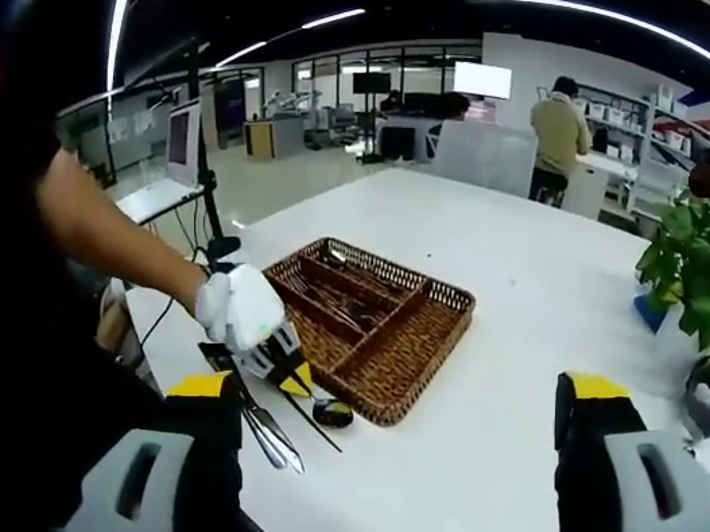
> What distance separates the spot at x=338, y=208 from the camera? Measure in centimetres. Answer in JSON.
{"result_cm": 88.7}
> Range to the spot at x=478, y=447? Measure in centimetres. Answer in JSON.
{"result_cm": 27.2}
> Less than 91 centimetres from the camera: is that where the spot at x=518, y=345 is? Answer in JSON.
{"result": true}
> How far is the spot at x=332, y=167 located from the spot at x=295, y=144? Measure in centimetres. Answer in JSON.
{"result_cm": 149.4}
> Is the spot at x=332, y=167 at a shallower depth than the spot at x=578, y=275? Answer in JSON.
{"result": false}
